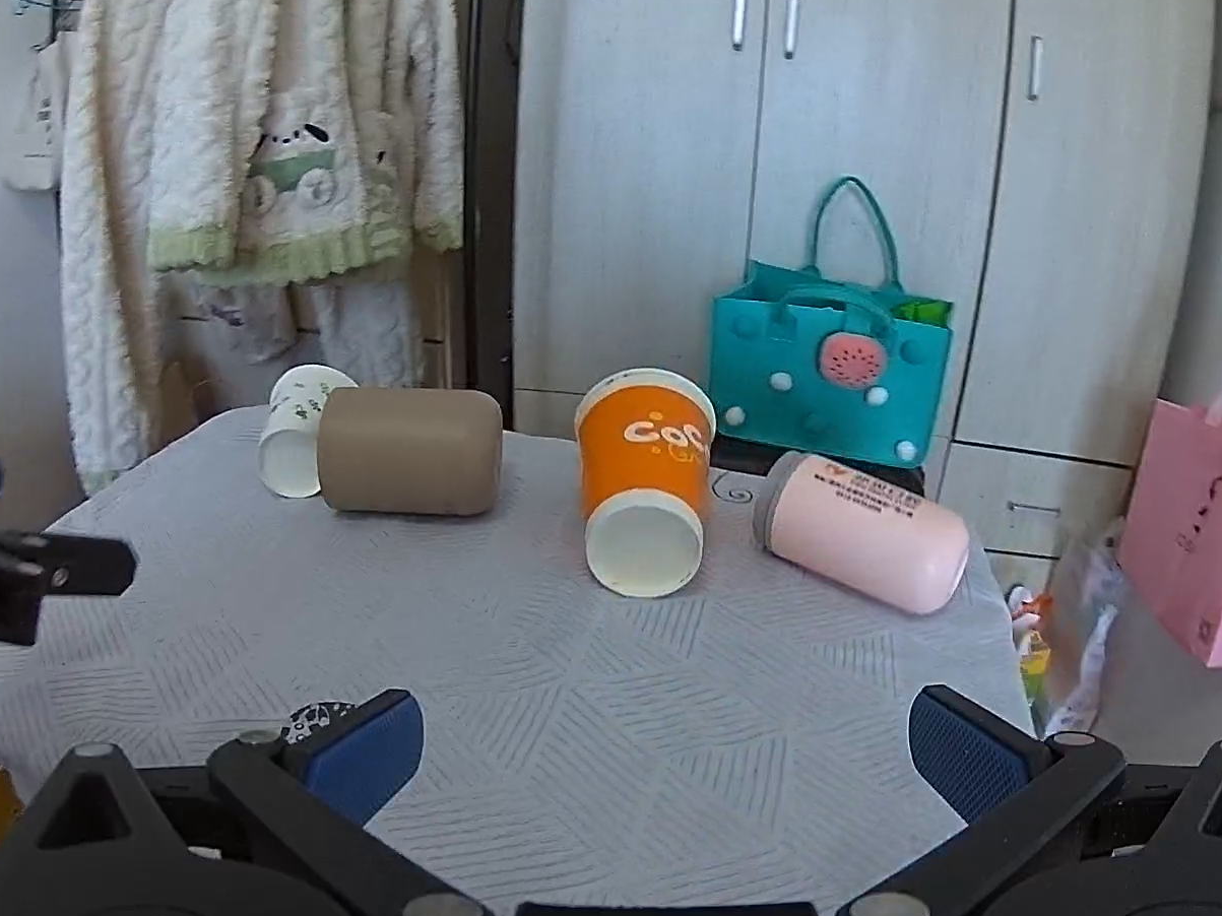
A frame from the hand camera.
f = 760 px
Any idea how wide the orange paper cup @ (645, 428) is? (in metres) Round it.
0.07 m
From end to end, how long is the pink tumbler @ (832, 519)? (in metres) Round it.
0.12 m
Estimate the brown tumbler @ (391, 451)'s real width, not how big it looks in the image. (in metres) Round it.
0.07 m
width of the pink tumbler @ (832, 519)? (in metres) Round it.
0.06 m
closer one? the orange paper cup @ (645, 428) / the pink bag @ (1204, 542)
the orange paper cup
